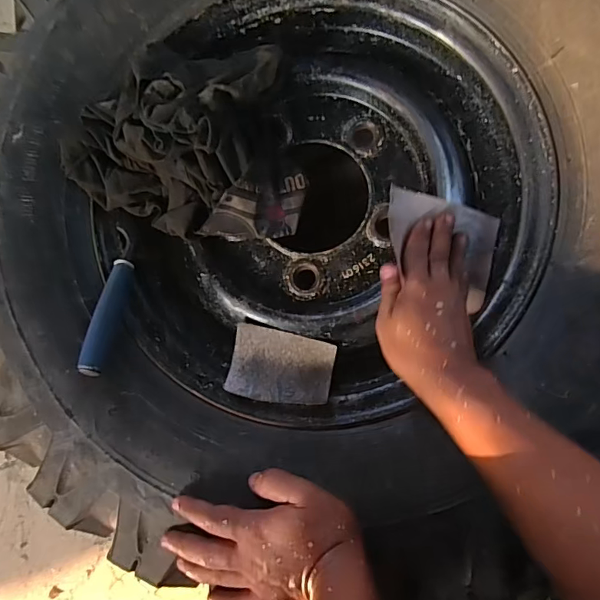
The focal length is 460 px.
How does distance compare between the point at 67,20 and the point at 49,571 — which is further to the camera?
the point at 49,571

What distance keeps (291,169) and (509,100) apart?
217mm

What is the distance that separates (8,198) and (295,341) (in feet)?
1.023

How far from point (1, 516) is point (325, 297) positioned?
573 millimetres

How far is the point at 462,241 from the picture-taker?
431 mm

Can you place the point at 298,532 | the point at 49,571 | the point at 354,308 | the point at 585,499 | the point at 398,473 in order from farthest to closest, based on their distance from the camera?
the point at 49,571 → the point at 354,308 → the point at 398,473 → the point at 298,532 → the point at 585,499

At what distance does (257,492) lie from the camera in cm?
37.7

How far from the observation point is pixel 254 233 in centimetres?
43.8

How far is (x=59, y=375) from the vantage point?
42.4cm

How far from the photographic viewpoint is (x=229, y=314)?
459 mm

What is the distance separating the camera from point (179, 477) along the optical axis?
0.402m

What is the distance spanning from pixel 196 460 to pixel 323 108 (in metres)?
0.369

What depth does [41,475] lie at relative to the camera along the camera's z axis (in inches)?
17.02

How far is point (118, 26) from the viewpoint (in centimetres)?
46.1

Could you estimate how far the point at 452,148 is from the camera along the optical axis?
0.446 meters

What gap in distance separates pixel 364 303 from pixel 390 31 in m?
0.291

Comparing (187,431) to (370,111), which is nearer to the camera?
(187,431)

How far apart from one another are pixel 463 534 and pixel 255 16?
20.95 inches

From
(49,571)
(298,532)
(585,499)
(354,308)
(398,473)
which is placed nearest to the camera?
(585,499)

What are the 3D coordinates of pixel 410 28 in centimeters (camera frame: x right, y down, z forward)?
(11.2, -27.6, 46.5)

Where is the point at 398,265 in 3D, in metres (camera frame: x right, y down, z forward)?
(0.086, -0.030, 0.397)

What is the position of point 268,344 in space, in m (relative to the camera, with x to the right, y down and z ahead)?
(-0.031, 0.044, 0.452)
